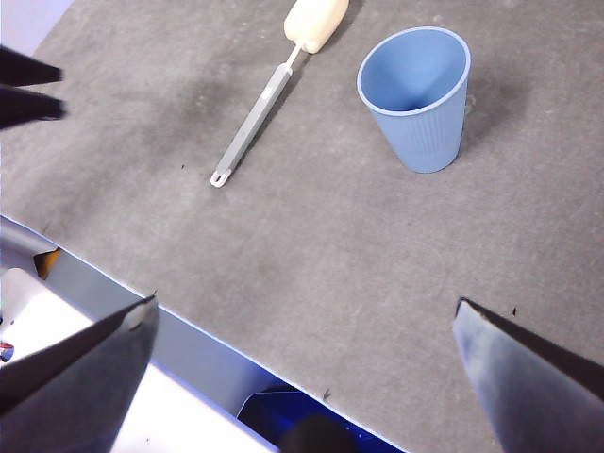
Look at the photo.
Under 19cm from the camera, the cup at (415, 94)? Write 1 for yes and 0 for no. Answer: 0
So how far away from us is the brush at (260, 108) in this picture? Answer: 49.3cm
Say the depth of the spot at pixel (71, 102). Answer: 66.8cm
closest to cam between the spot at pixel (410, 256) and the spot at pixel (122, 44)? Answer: the spot at pixel (410, 256)
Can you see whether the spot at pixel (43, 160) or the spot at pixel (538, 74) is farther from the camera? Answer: the spot at pixel (43, 160)
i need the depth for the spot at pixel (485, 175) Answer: 37.6cm
